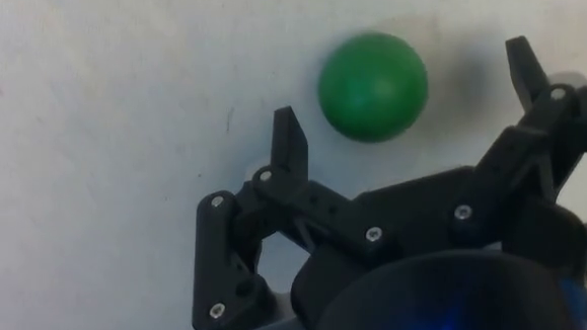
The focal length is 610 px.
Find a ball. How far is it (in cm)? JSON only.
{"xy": [372, 85], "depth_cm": 22.8}
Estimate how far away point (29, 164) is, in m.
0.29
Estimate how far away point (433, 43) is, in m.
0.26
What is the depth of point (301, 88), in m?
0.27
